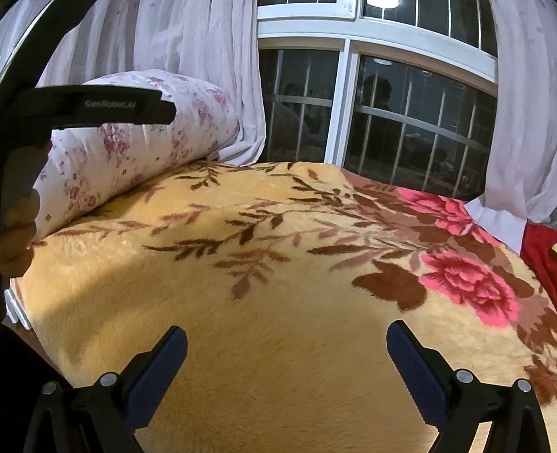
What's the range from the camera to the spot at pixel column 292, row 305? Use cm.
Maybe 23.5 centimeters.
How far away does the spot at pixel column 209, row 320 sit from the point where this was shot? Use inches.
The spot at pixel column 209, row 320 sits about 7.3 inches away.
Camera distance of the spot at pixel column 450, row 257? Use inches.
It's about 13.8 inches away.
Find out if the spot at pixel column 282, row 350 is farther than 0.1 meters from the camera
Yes
